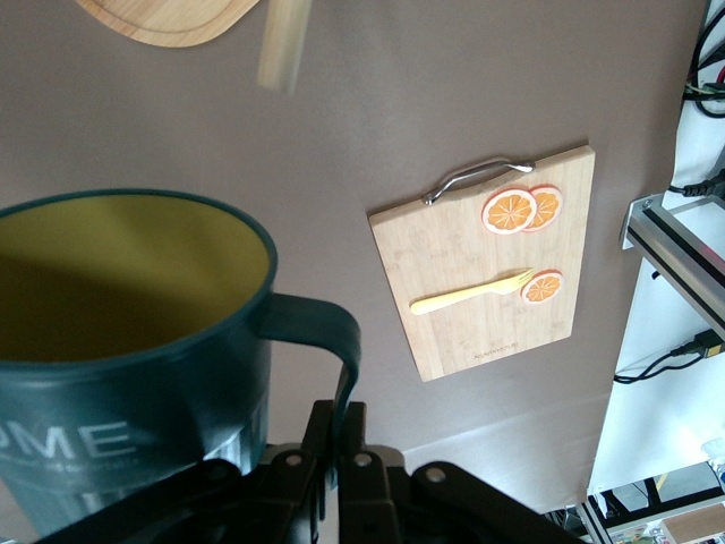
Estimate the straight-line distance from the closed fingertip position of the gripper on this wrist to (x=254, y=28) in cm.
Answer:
30.1

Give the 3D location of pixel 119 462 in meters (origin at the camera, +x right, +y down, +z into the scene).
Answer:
(-0.056, 0.042, 0.098)

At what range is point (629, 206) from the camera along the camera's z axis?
51.7cm

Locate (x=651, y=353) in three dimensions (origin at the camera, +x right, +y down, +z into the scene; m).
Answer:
(0.526, 0.140, 0.801)

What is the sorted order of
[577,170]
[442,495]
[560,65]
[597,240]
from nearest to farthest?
[442,495] → [560,65] → [577,170] → [597,240]

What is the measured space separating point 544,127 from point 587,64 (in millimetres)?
63

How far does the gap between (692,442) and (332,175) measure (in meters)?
1.347

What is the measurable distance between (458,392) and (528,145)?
0.462 metres

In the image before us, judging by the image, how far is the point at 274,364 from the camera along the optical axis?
60.4 centimetres

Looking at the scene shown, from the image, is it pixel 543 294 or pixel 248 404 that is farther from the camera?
pixel 543 294

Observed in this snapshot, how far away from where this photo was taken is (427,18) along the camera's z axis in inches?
13.41

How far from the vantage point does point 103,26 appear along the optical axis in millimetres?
305

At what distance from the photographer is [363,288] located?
0.534 metres

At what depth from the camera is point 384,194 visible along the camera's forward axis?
446mm

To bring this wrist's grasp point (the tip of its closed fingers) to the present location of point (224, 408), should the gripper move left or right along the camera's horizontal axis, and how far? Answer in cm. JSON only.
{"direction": "left", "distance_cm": 2.5}

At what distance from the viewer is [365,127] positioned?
1.289 feet

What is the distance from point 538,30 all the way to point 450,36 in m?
0.077

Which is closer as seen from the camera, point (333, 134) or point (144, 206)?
point (144, 206)

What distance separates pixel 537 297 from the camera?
0.580 m

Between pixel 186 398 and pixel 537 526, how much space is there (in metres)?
0.081

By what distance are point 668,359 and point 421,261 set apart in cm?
63.1

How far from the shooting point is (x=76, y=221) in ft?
0.435

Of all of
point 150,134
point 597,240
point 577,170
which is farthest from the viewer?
point 597,240

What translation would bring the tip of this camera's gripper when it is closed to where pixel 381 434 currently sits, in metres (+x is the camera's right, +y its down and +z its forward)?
(0.038, 0.230, 0.647)

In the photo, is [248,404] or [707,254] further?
[707,254]

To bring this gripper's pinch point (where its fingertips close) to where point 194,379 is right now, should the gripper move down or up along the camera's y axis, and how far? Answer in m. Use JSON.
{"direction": "up", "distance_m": 0.039}

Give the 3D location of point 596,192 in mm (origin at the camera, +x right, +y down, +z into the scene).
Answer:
(262, -96, 496)
